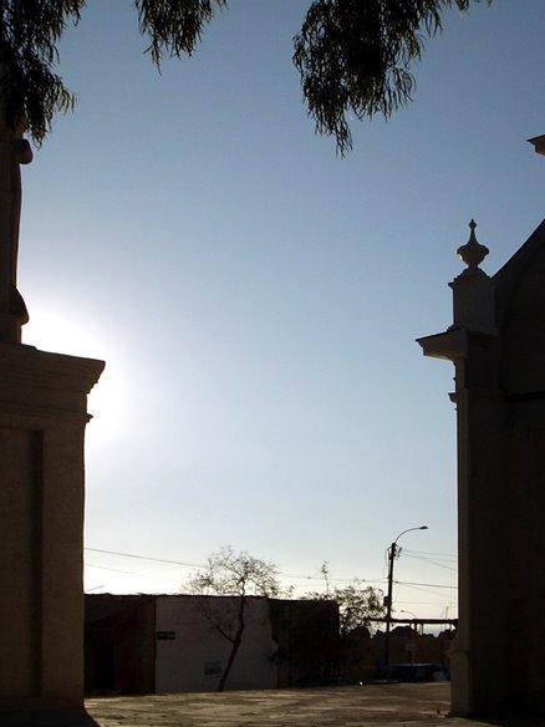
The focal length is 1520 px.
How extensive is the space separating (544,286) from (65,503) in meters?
7.89

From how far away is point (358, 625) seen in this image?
60.2 metres

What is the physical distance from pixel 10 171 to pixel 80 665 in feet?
23.7

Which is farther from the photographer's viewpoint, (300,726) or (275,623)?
(275,623)

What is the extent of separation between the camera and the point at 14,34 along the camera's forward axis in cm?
879

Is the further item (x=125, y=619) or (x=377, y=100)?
(x=125, y=619)

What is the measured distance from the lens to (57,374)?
22.2 meters

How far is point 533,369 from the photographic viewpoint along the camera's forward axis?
1867 cm

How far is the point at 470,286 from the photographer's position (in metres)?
18.7

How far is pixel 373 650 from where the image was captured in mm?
62669

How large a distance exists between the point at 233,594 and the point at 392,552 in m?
10.4

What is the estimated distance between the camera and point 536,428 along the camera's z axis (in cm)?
1856

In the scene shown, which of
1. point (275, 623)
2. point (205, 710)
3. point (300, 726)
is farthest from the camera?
point (275, 623)

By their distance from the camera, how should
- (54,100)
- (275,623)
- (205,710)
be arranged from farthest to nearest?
(275,623) > (205,710) > (54,100)

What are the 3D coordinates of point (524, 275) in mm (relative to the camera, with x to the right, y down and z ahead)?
(3204, -1115, 19296)

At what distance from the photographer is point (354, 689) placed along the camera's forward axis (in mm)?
27610

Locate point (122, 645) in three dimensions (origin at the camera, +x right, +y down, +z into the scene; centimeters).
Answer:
(-455, 855, 4639)

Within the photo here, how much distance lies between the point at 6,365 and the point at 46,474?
1.77m

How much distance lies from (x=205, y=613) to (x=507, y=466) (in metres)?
34.3

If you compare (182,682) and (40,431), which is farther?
(182,682)

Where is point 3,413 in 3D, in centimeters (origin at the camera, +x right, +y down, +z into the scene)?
(-378, 71, 2147)

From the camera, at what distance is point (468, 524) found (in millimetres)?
18494

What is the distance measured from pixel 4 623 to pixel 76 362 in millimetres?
3873
